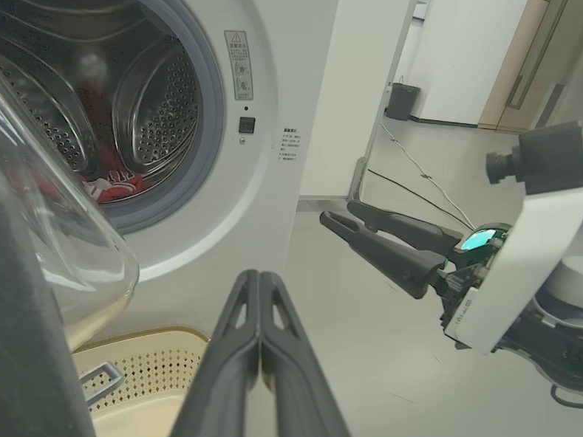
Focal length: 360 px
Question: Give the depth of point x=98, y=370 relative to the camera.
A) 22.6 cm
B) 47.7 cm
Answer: B

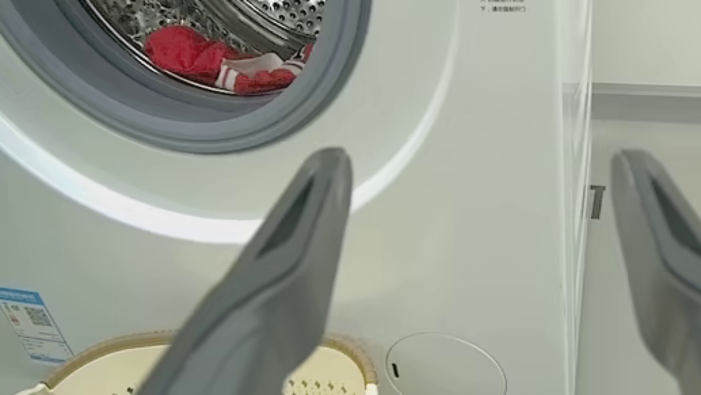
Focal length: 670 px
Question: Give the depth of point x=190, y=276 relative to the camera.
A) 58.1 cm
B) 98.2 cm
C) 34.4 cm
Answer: A

